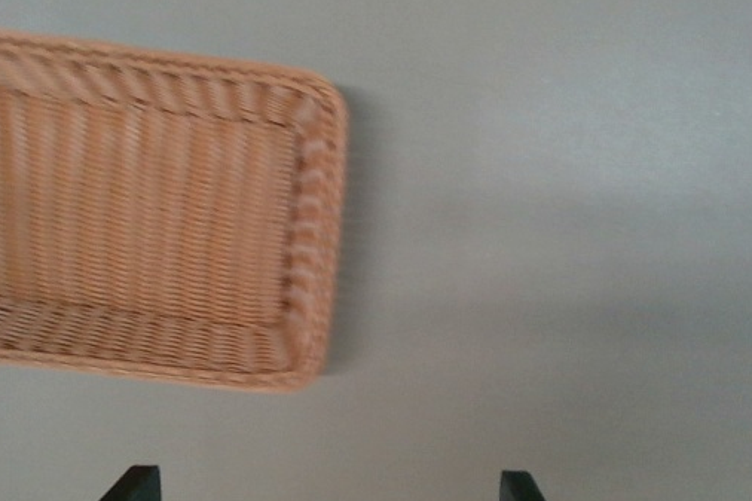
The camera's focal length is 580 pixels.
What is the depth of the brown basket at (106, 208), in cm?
43.7
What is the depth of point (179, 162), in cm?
47.2
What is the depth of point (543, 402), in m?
0.53
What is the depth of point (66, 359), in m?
0.45
